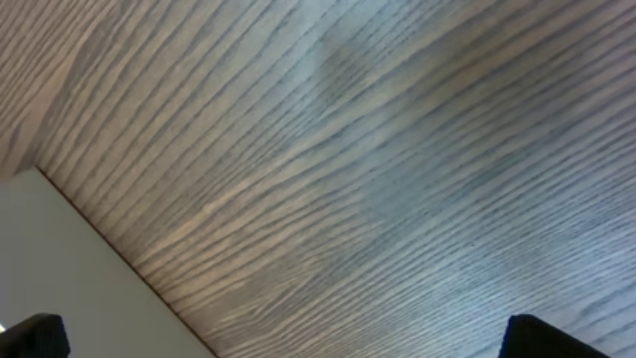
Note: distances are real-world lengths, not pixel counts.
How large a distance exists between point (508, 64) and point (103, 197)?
248 mm

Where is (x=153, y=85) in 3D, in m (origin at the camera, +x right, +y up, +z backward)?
(-0.094, 0.053, -0.255)

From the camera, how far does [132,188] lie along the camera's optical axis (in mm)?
284

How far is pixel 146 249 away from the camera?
11.79 inches

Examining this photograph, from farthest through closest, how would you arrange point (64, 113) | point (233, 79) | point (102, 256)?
1. point (102, 256)
2. point (64, 113)
3. point (233, 79)

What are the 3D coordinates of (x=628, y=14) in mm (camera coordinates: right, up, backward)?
(130, 69, -203)

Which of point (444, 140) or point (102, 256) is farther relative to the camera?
point (102, 256)

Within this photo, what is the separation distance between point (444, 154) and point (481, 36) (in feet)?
0.194

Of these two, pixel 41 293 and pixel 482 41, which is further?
pixel 41 293

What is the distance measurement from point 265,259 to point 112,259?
4.34 inches

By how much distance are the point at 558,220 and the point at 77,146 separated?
0.920 feet

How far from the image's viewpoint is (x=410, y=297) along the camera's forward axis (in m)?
0.274

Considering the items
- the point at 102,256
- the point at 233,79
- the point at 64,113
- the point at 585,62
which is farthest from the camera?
the point at 102,256

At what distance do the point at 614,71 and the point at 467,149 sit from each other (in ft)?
0.226

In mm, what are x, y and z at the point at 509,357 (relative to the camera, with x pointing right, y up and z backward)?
(38, -36, -96)

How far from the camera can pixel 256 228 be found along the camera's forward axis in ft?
0.908

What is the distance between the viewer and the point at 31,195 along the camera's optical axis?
0.287 meters

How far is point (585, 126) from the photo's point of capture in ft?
0.731

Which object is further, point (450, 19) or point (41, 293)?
point (41, 293)

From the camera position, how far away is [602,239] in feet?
0.791

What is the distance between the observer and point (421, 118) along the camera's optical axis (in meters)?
0.235

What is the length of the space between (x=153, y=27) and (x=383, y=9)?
0.403ft

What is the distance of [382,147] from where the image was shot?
0.800 feet
